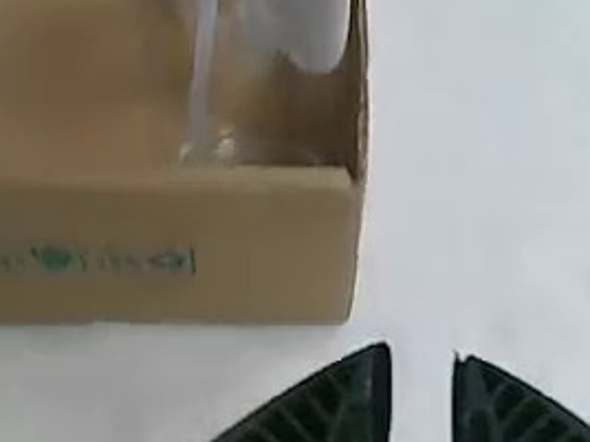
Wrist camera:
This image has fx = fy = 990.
| the spot at pixel (45, 196) z distance from camera | 20.1 cm |
| line length the spot at pixel (168, 361) to the spot at pixel (80, 93) | 9.0 cm |
| the spot at pixel (80, 93) depth estimate | 29.5 cm |
